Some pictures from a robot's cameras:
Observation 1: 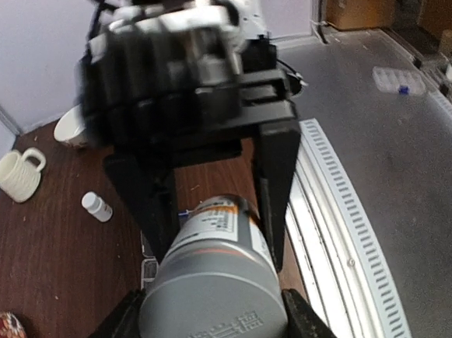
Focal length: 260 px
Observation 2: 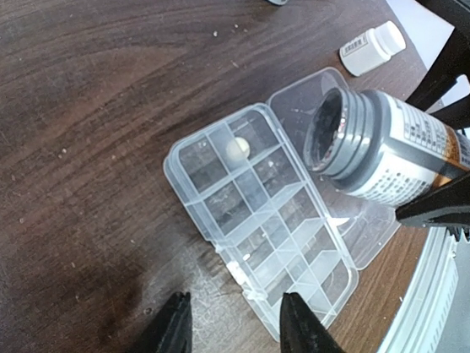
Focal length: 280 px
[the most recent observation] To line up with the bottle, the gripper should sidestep right.
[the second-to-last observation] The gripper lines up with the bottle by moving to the left.
